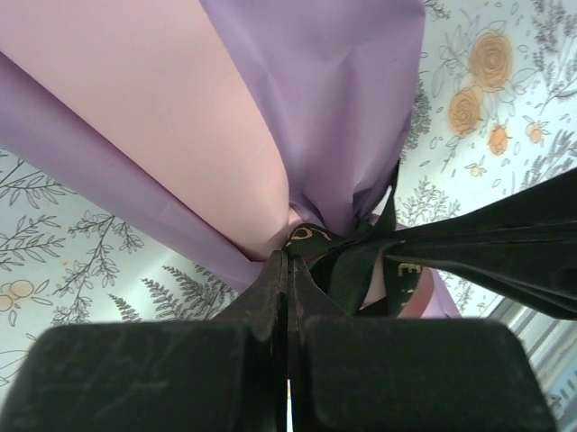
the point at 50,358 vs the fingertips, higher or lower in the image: lower
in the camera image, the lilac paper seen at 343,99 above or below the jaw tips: above
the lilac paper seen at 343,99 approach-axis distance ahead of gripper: 62 millimeters
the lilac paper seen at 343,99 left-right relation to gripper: right
